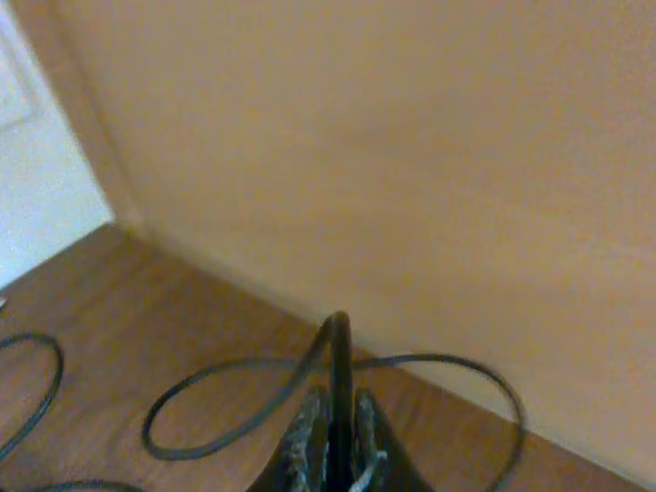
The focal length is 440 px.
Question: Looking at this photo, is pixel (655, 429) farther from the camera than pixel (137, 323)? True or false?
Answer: false

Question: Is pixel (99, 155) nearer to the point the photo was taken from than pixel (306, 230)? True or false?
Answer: false

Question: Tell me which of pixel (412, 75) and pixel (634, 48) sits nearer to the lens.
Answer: Going with pixel (634, 48).

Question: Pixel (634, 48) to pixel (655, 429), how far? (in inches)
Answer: Looks like 9.3 inches.

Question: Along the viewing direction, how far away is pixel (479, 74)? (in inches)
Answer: Approximately 8.4 inches.

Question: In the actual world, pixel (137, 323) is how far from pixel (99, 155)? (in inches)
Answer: Looks like 7.5 inches.

